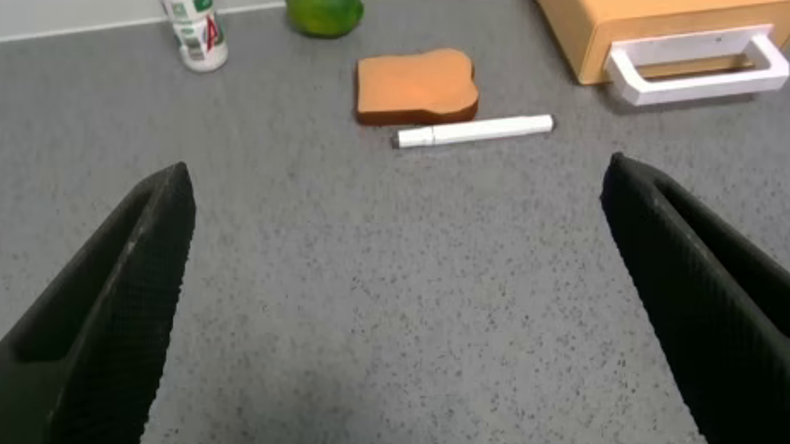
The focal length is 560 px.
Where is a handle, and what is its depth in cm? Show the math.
Pixel: (670, 48)
Endpoints: (610, 75), (782, 56)
Apparent size = √((782 - 610)² + (75 - 56)²) = 173 px
True size ≈ 15.1 cm
Depth = focal length × true size / apparent size = 560 × 15.1 / 173 = 48.9 cm
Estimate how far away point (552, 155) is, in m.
0.498
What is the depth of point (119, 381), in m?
0.081
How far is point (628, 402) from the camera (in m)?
0.365
